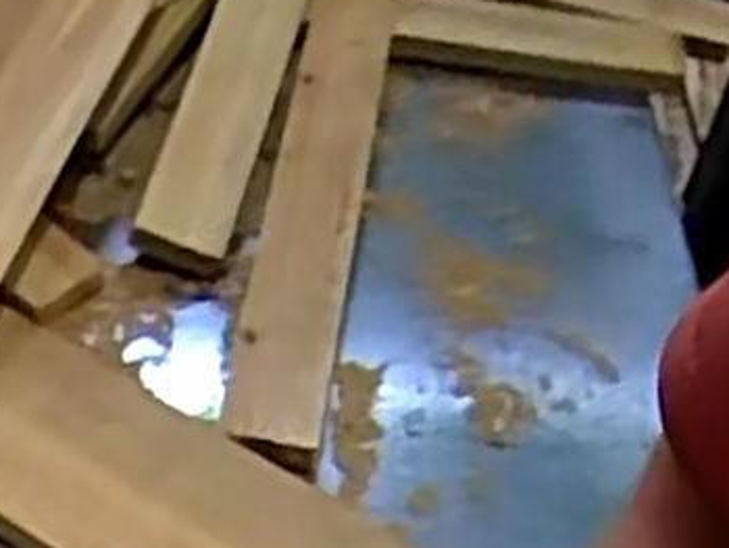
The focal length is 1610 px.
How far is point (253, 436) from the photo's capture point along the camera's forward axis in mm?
779

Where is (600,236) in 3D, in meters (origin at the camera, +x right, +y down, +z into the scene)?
(0.139, -0.022, 0.956)

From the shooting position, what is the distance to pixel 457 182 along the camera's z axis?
984 mm

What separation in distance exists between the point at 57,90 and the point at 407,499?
0.311m

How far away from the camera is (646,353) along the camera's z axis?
88.6cm

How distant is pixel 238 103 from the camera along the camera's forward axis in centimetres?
97.8

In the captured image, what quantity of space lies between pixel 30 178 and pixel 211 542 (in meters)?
0.236

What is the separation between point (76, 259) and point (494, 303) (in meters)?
0.233

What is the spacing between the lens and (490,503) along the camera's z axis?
0.783 m

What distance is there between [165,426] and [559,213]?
30.8cm

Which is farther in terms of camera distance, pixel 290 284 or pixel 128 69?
pixel 128 69

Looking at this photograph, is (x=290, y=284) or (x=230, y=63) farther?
(x=230, y=63)

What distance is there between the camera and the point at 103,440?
2.451 feet

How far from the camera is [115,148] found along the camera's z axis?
95.1cm

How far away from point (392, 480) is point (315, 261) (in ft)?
0.504

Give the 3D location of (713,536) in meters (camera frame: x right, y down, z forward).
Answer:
(0.098, 0.074, 0.455)

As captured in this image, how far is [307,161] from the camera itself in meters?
0.952

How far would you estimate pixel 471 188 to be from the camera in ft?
3.210

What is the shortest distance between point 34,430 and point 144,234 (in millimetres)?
155

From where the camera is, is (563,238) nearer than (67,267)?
No

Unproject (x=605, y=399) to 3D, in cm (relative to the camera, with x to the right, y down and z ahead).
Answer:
(12.6, 6.6, 85.2)
